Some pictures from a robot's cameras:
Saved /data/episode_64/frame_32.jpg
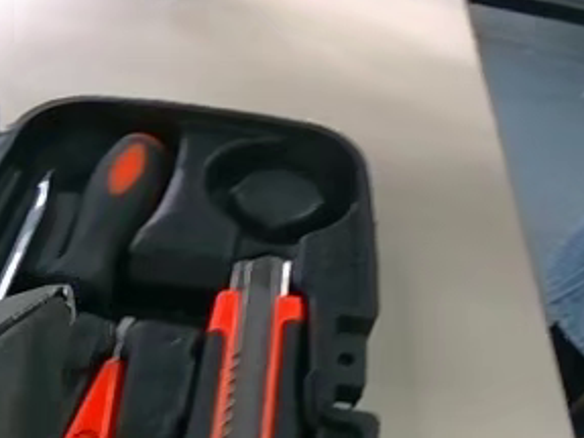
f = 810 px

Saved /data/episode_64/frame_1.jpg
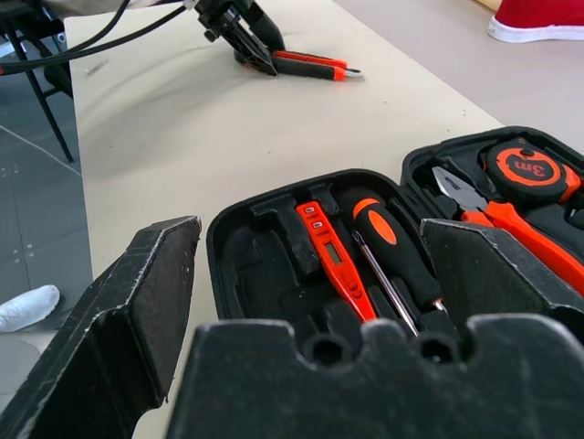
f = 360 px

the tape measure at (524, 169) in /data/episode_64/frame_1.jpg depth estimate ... 26.7cm
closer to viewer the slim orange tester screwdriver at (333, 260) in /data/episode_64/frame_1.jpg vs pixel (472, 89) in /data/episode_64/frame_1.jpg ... The slim orange tester screwdriver at (333, 260) in /data/episode_64/frame_1.jpg
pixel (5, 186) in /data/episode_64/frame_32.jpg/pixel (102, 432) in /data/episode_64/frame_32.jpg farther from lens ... Pixel (5, 186) in /data/episode_64/frame_32.jpg
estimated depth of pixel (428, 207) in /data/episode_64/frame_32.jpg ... 34.0cm
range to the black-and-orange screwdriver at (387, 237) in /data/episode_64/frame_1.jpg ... 23.3cm
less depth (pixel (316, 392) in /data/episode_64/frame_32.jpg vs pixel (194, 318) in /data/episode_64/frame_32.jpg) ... Pixel (316, 392) in /data/episode_64/frame_32.jpg
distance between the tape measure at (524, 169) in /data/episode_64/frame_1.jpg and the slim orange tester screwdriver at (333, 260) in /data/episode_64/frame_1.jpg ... 16.4cm
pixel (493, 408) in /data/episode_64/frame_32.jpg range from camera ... 26.1cm
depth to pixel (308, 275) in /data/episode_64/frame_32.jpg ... 26.8cm
